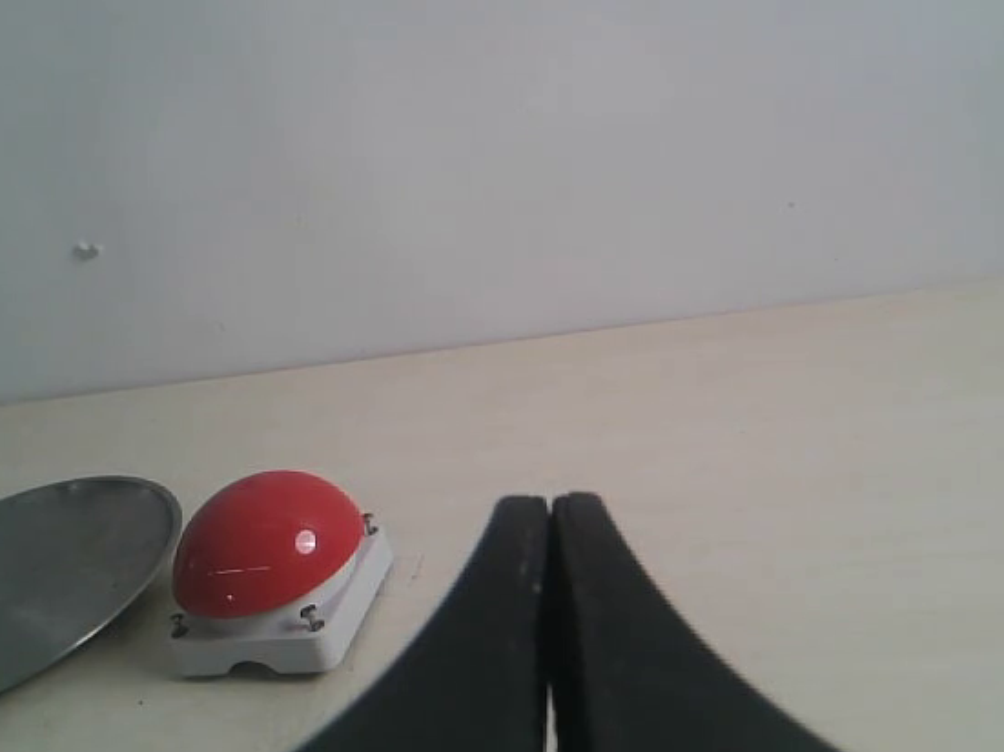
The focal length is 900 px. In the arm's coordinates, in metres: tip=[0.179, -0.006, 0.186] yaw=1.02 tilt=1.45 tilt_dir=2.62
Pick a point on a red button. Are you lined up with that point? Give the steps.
Red button: at (277, 532)
Spot straight below the gripper: below the image
Error right in the image ≈ -0.151 m
Error up in the image ≈ 0.231 m
Image right, in the arm's axes = (cos(yaw), sin(yaw)) = (cos(1.02), sin(1.02)) = (0.523, 0.852)
Image up, in the arm's axes = (-sin(yaw), cos(yaw)) = (-0.852, 0.523)
Move = error right * image right + error up * image up = -0.151 * (0.523, 0.852) + 0.231 * (-0.852, 0.523) = (-0.276, -0.008) m
Target = tip + move = (0.179, -0.006) + (-0.276, -0.008) = (-0.097, -0.014) m
Distance to move = sqrt((-0.276)^2 + (-0.008)^2) = 0.276 m
Lined up (within 0.02 m)? 0.276 >= 0.02, so no
